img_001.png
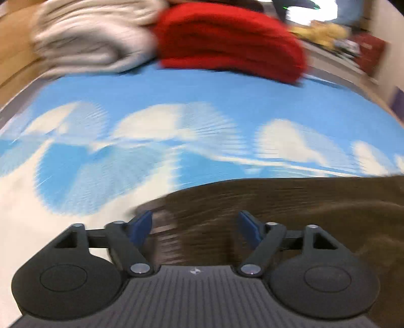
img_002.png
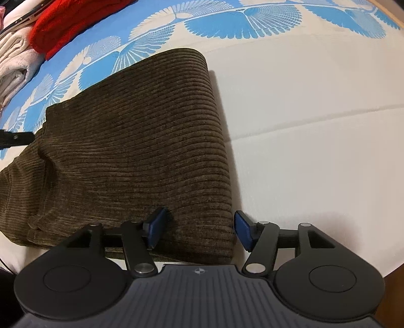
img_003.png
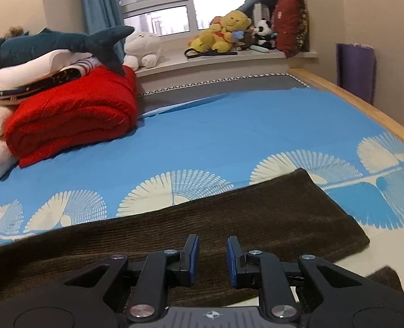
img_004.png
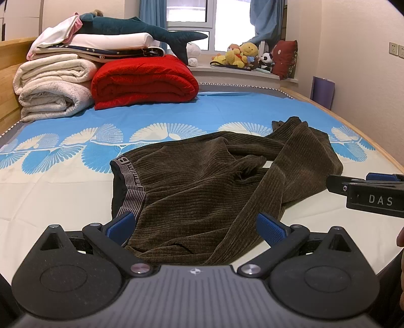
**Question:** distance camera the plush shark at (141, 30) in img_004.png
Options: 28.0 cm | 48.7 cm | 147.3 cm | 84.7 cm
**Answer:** 84.7 cm

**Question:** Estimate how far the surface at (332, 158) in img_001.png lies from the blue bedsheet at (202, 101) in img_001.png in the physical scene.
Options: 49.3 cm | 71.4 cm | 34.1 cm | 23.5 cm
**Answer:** 34.1 cm

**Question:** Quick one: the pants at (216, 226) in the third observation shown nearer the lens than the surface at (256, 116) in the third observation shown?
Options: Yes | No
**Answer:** Yes

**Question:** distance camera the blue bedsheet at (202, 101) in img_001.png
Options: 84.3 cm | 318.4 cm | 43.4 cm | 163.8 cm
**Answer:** 43.4 cm

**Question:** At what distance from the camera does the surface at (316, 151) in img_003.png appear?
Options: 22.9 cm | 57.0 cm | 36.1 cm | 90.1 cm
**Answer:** 57.0 cm

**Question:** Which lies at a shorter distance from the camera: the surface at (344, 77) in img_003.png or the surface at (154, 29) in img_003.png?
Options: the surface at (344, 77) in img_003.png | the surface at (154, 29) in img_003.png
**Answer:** the surface at (344, 77) in img_003.png

